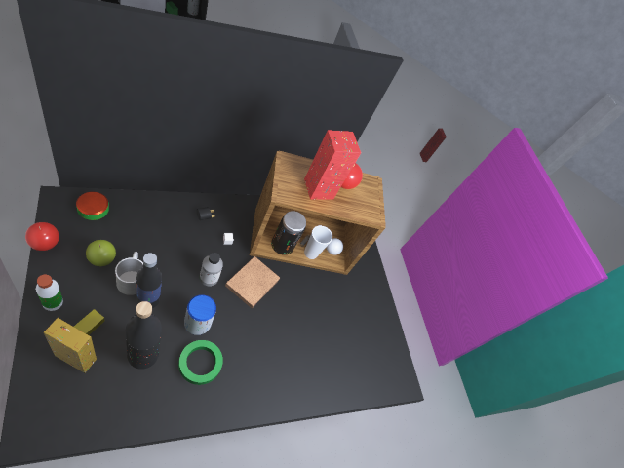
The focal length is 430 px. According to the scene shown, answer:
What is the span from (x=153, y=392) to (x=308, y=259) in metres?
0.604

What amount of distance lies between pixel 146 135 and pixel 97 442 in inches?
38.40

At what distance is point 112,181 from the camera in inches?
66.00

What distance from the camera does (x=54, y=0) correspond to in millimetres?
1078

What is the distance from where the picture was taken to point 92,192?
128.4 centimetres

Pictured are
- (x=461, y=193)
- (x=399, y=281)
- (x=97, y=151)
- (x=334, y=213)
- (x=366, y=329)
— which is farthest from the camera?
(x=399, y=281)

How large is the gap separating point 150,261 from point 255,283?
371mm

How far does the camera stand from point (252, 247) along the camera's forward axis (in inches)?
53.22

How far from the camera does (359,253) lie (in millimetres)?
1353

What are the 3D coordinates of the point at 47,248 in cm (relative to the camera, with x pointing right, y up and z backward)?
(-70.7, -3.8, -115.4)

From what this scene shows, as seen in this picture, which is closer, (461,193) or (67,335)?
(67,335)

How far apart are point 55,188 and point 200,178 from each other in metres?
0.570

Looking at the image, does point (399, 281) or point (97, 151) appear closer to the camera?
point (97, 151)

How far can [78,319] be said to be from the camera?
1116 millimetres

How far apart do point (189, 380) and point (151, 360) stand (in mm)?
111

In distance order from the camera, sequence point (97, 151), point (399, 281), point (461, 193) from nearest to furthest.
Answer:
point (97, 151)
point (461, 193)
point (399, 281)

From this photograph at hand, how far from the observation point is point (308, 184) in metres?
1.202

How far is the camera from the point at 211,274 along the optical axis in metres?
1.220

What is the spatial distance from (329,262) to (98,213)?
0.720 meters

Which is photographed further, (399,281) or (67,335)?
(399,281)

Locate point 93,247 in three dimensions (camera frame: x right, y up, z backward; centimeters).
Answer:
(-58.9, -3.5, -116.3)

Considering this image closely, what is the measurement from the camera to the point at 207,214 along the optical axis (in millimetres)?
1377

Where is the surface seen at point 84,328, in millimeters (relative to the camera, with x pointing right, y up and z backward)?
(-572, -237, -1087)
